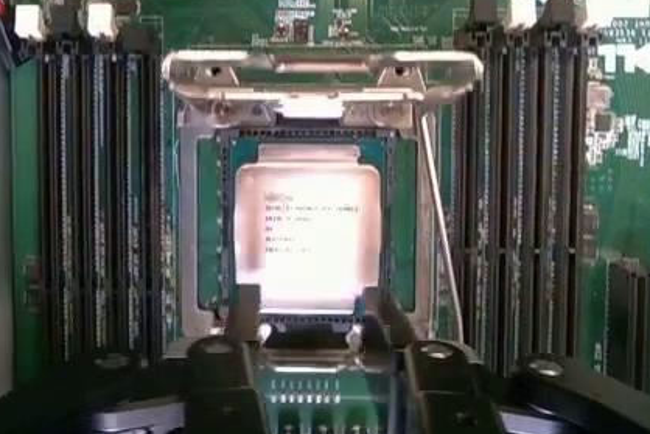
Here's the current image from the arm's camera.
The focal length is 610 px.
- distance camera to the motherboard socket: 19 cm.
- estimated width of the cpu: 4 cm.
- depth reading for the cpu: 18 cm.
